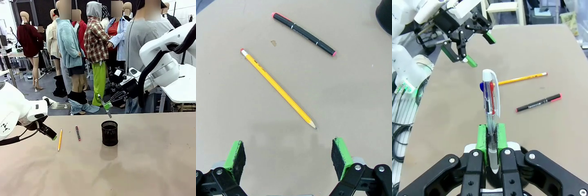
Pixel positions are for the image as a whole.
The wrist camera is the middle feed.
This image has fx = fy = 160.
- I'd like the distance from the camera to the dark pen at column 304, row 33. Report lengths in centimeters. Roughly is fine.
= 26
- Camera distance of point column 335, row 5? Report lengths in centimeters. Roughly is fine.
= 27
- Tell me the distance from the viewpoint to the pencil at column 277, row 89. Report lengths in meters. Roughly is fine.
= 0.25
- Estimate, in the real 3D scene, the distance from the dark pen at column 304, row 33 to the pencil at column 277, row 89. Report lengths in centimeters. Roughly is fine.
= 10
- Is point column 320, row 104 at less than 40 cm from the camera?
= Yes.
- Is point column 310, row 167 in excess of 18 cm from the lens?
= Yes.
